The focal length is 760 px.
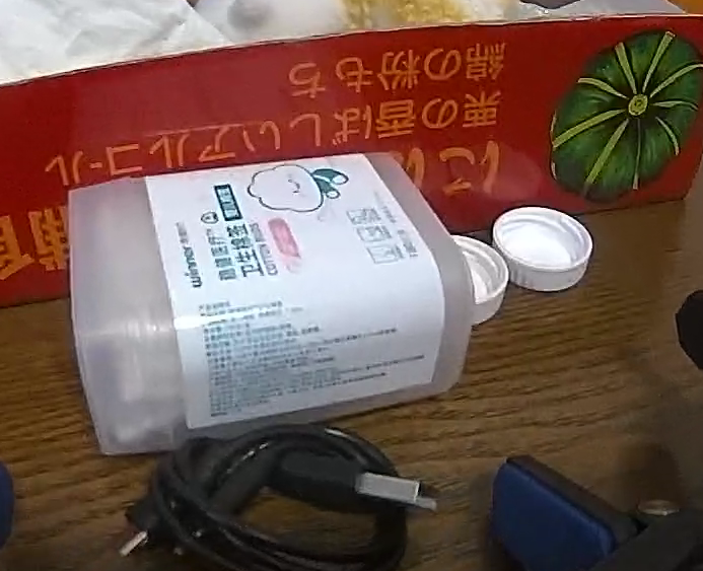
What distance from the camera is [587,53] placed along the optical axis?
0.200 m

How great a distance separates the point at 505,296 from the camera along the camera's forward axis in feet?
0.695

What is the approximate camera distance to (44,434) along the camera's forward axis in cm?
17.1

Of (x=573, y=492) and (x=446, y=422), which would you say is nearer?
(x=573, y=492)

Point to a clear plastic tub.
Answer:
(266, 299)

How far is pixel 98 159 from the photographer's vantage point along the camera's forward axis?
0.590 ft

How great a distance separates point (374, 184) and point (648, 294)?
0.094 m

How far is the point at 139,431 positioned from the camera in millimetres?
149

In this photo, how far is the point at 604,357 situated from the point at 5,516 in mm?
150

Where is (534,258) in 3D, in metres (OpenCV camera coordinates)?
(0.053, -0.008, 0.214)

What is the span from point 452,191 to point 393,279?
0.074 meters

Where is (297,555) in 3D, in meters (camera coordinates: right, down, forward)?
(-0.009, 0.049, 0.133)

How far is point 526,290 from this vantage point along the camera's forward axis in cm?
21.4

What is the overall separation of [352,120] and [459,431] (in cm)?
8.3

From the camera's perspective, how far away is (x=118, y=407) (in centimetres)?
14.4

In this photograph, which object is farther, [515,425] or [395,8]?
[395,8]

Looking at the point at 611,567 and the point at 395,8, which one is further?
the point at 395,8

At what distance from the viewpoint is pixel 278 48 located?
174 mm

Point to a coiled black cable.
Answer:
(279, 509)

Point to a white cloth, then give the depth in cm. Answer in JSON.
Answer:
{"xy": [57, 14], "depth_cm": 18.1}
